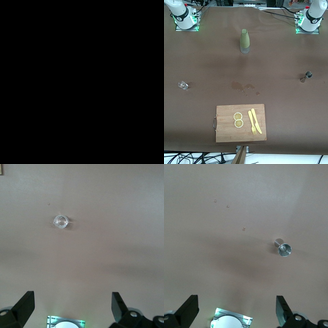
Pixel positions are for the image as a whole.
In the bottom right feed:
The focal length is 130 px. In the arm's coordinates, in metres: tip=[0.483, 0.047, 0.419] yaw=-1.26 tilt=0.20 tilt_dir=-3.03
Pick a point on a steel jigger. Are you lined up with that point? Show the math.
Steel jigger: pixel (283, 248)
Going straight down, the gripper lands at: (247, 233)
Error right in the picture ≈ 0.136 m
Error up in the picture ≈ -0.043 m
Picture right, in the arm's axes = (cos(yaw), sin(yaw)) = (cos(-1.26), sin(-1.26)) = (0.306, -0.952)
Picture up, in the arm's axes = (-sin(yaw), cos(yaw)) = (0.952, 0.306)
Move = error right × picture right + error up × picture up = 0.136 × (0.306, -0.952) + (-0.043) × (0.952, 0.306) = (0.001, -0.143) m
Target = tip + move = (0.483, 0.047) + (0.001, -0.143) = (0.484, -0.096) m
Length of the move = √(0.001² + (-0.143)²) = 0.143 m
Lined up (within 0.02 m)? 0.143 ≥ 0.02, so no
